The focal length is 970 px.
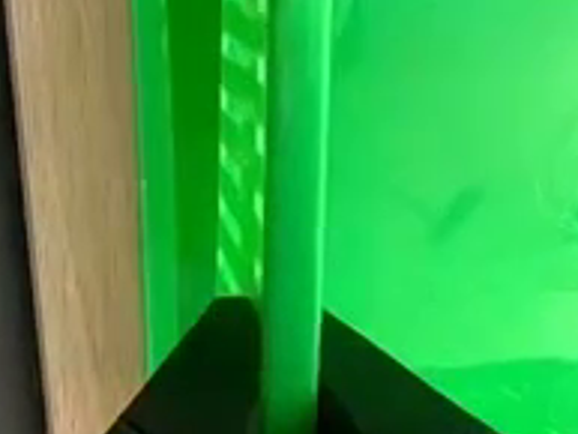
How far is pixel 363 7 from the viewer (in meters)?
0.18

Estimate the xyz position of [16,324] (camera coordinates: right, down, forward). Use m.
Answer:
(-0.066, 0.026, 0.231)

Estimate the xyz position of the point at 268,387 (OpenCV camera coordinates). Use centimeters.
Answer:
(-0.2, 1.4, 8.3)

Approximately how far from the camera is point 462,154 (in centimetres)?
19.1

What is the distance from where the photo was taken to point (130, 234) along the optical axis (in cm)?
18.9

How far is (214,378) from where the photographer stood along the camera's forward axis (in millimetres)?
83

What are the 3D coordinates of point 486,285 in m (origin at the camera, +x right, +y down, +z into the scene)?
(0.039, 0.014, 0.199)

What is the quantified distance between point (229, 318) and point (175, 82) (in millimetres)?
89

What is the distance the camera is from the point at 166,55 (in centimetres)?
17.6

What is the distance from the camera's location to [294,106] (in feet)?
0.26

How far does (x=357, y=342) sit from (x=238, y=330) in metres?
0.01

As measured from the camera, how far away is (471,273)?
0.20 metres

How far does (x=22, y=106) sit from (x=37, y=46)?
0.01 meters

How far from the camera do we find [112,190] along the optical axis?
0.612 feet

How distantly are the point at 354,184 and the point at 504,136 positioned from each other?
0.104 feet

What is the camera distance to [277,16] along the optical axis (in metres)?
0.08

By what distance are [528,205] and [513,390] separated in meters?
0.04

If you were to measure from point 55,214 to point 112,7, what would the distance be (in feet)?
0.13
